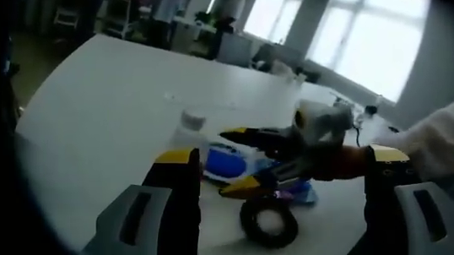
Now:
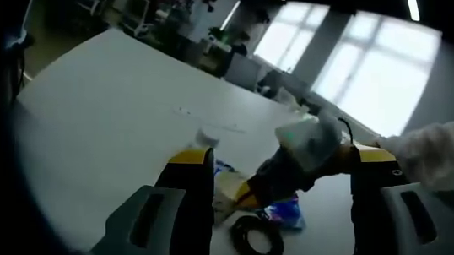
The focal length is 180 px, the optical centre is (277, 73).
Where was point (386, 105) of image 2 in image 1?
[384, 64]
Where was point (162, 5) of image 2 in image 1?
[144, 1]
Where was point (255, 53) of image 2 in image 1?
[244, 30]
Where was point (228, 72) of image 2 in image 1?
[219, 53]
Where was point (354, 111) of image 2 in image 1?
[351, 75]
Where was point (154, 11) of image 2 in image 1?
[137, 9]
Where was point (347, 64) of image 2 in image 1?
[338, 28]
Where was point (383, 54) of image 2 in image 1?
[374, 15]
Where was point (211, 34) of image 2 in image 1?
[198, 19]
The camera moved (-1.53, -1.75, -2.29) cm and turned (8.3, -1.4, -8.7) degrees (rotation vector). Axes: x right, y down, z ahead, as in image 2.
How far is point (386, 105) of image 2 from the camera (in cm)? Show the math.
In image 1: (384, 64)
Lens distortion: too large to triangulate
Depth by eye: about 214.6 cm
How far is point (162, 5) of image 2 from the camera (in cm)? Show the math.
In image 1: (144, 1)
Lens distortion: too large to triangulate
Depth by eye: about 237.6 cm
